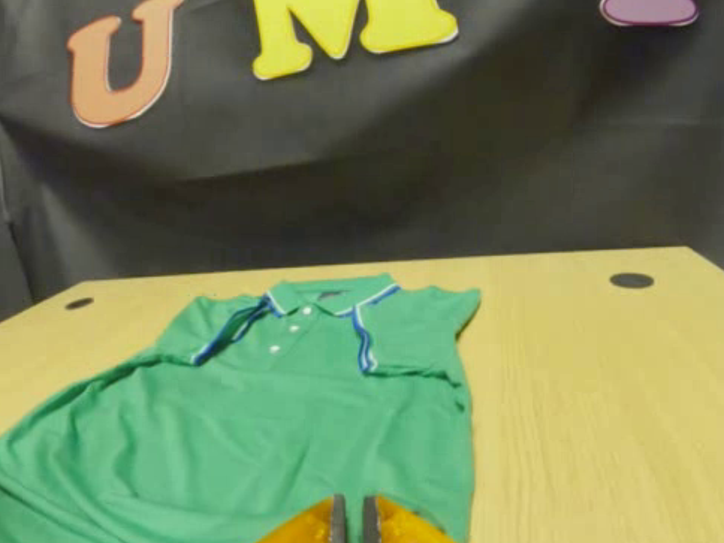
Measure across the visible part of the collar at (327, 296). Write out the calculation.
Real size ≈ 14.2 cm
Opposite edges: (271, 301), (388, 292)
Size in pixels = √((388 − 271)² + (301 − 292)²) = 117 px
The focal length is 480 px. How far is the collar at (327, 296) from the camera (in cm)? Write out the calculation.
Distance from the camera = focal length × real size / size in pixels = 480 × 14.2 / 117 = 58.3 cm
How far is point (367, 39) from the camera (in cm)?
61.5
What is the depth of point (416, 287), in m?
0.60
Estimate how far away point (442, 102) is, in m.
0.62
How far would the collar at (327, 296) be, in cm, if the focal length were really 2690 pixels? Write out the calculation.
Distance from the camera = focal length × real size / size in pixels = 2690 × 14.2 / 117 = 326.5 cm
